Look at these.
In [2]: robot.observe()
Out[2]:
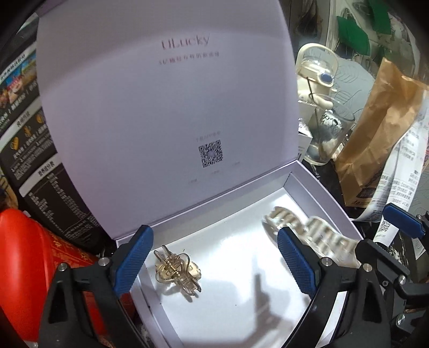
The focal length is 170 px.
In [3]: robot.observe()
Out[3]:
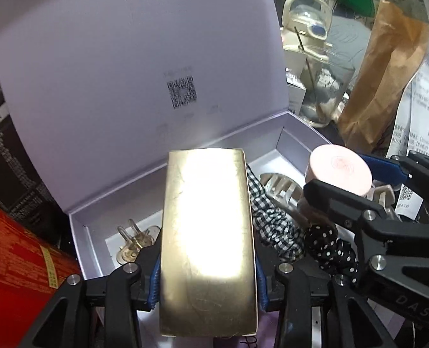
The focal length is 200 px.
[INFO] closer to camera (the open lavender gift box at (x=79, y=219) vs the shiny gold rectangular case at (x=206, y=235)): The shiny gold rectangular case
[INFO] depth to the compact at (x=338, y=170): 11cm
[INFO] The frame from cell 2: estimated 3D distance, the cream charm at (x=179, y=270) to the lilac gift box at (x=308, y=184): 18cm
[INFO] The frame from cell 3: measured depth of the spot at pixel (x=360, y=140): 20cm
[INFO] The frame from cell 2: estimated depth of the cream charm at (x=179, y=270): 13cm
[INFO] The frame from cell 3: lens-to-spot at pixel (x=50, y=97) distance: 8cm
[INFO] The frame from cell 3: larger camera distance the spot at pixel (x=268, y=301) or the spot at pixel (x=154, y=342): The spot at pixel (x=154, y=342)
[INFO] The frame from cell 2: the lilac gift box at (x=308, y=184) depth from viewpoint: 18cm
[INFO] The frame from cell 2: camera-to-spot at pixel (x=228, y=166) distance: 14cm
